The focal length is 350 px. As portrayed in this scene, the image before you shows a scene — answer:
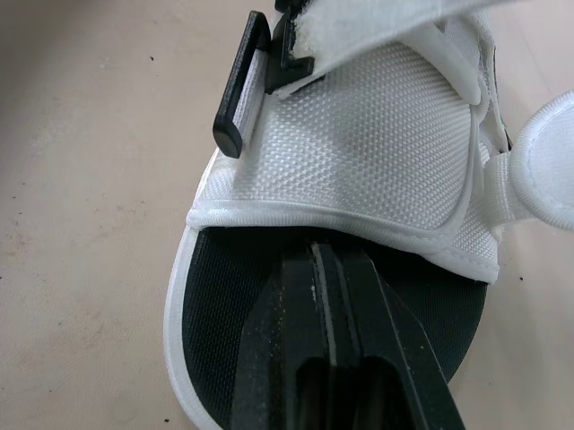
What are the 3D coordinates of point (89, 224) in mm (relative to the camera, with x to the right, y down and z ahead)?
(-63, 3, 110)

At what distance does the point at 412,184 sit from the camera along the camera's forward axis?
3.75 inches

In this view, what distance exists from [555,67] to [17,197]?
36.4 centimetres

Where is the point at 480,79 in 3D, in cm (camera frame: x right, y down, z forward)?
(6.6, -4.6, 11.7)

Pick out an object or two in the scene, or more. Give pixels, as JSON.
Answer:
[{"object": "white mesh sandal", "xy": [359, 152]}]

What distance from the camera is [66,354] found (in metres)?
0.094

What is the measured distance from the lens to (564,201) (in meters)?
0.100

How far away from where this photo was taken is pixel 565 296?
172mm

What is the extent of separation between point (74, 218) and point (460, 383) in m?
0.146

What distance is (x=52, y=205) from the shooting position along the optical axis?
0.109m

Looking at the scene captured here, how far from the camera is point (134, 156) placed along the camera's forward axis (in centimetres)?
12.5

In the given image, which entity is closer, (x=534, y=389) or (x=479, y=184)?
(x=479, y=184)

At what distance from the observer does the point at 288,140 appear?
8.6 cm

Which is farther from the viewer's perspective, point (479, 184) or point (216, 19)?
point (216, 19)

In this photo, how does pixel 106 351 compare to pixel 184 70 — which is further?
pixel 184 70

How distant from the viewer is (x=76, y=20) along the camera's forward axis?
0.143m

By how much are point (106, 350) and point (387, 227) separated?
84 mm

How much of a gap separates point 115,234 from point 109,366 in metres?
0.039
